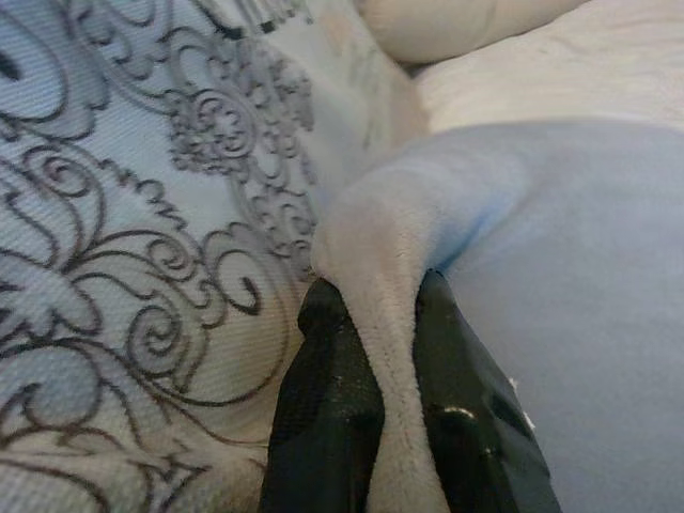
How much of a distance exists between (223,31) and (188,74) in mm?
58

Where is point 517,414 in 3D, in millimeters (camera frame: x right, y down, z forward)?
(24, 21, 60)

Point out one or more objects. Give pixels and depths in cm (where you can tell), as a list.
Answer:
- grey fabric (384, 258): 7.4 cm
- beige cushion (449, 28)

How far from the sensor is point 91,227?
0.093 metres

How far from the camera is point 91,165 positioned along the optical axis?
101mm

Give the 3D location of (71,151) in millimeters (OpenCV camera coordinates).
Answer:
(-62, -24, 99)

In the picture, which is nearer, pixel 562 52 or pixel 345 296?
pixel 345 296

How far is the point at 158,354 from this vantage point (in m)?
0.085

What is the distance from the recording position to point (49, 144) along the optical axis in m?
0.095

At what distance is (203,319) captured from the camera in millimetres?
103

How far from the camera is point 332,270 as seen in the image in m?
0.078

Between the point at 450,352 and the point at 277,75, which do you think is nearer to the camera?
the point at 450,352

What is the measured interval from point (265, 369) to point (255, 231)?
53 millimetres

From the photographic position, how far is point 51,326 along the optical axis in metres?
0.076

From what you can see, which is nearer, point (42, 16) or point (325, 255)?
point (325, 255)

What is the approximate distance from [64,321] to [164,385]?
0.021 m

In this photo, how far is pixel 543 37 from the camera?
792 mm

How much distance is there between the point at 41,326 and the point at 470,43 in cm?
94.4
